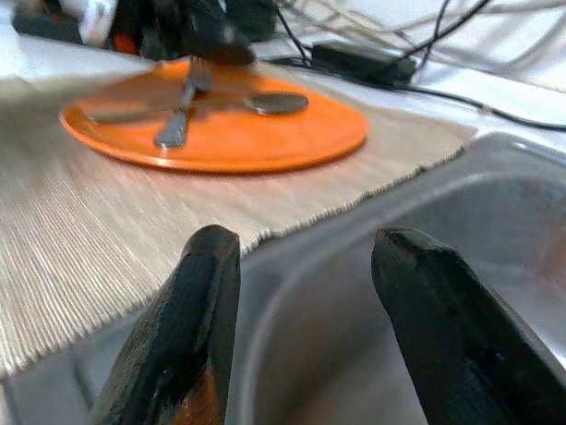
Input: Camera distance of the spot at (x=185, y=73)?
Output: 37.9 cm
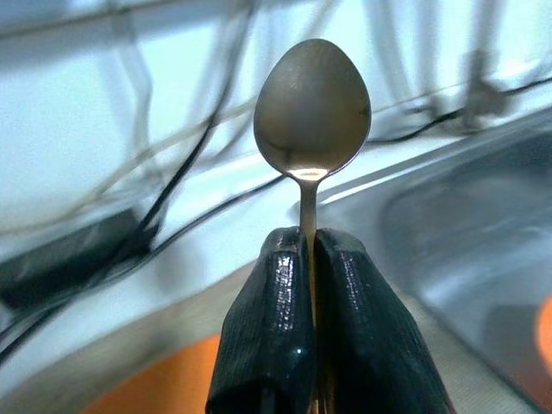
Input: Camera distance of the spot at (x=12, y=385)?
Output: 23.3 cm
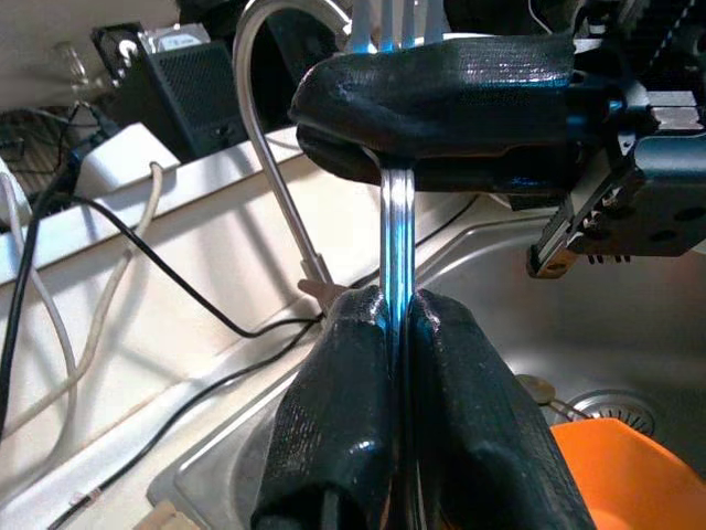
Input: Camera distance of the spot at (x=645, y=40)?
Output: 9.4 cm
